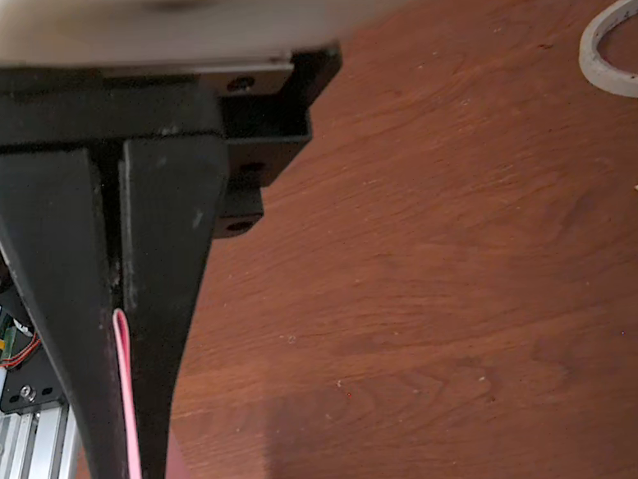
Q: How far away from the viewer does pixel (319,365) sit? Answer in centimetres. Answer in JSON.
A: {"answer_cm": 35.7}
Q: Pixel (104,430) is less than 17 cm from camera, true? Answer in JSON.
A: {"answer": true}
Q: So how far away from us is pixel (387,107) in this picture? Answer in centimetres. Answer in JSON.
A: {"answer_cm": 47.8}
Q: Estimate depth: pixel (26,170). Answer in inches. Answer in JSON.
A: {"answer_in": 4.0}
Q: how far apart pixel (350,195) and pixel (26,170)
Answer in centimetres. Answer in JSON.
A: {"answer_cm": 34.2}
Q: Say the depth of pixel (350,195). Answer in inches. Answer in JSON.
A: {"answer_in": 17.1}
